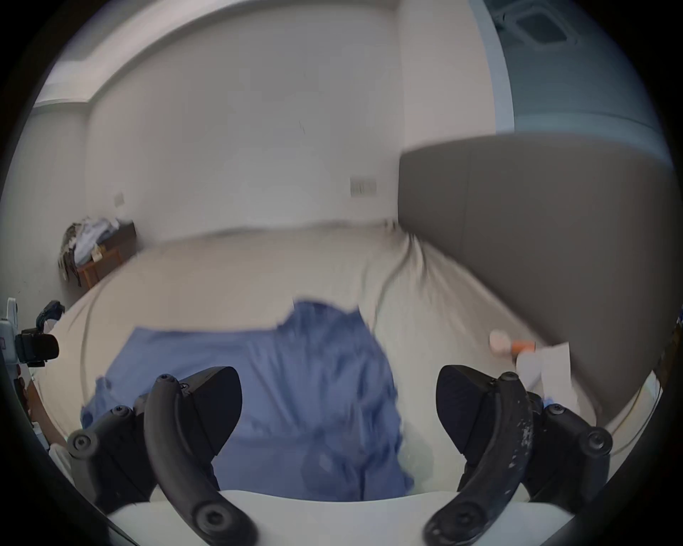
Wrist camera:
Query: Roughly how far is the surface at x=289, y=144 from the surface at x=265, y=399 in the actual scene? In inches, please. Answer in JSON.
Result: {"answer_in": 53.3}
Query: Roughly how far is the surface at x=320, y=244 from the surface at x=382, y=439 in the actual scene? In inches, please. Answer in JSON.
Result: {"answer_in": 34.8}
Query: Roughly how far is the surface at x=418, y=261 from the surface at x=448, y=160 in the actual scene? In inches, please. Answer in JSON.
Result: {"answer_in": 17.5}
Query: Please verify whether the lens is less than 3.8 inches from the surface at x=382, y=439. Answer in JSON.
Result: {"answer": false}
Query: Does the surface at x=320, y=244 or the surface at x=448, y=160 sit farther from the camera? Answer in JSON.
Result: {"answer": "surface at x=320, y=244"}
